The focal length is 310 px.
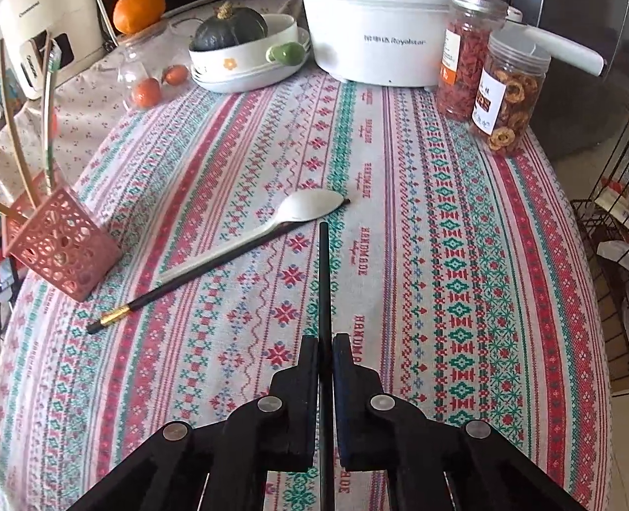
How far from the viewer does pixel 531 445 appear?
0.124 metres

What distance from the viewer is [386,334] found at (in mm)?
183

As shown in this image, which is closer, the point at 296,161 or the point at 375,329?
the point at 375,329

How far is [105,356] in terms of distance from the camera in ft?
0.635

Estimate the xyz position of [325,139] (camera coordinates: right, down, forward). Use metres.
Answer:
(0.010, -0.113, 0.286)

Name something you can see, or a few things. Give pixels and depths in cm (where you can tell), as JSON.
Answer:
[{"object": "black chopstick", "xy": [324, 274]}, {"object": "squash", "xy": [230, 29], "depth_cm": 29.5}, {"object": "white spoon", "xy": [298, 212], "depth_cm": 22.8}, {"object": "pink utensil holder", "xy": [63, 249], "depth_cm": 18.8}, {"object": "white pot", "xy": [385, 15], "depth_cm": 23.3}]

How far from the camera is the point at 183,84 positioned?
0.410m

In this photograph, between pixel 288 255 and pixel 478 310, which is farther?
pixel 288 255

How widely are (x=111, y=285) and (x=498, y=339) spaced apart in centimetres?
30.6

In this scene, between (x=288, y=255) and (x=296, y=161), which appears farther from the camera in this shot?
(x=296, y=161)

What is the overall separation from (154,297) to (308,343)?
163mm

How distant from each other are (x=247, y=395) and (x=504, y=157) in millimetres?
308

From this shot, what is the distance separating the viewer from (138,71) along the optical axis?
0.344 meters

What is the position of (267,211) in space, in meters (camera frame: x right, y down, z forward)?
(-0.038, -0.036, 0.247)

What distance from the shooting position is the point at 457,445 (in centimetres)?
6.1

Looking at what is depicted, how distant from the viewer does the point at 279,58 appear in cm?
29.4

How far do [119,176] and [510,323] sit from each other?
0.410 m

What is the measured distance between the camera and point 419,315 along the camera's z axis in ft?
0.613
